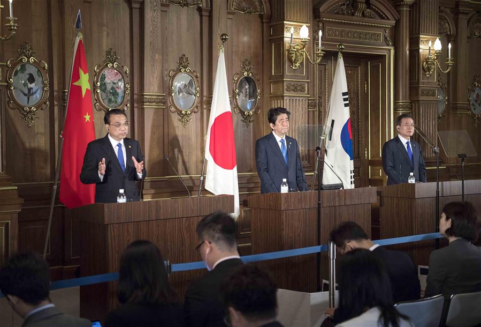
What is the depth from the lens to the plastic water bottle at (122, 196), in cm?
471.5
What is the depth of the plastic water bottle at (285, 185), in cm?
568.6
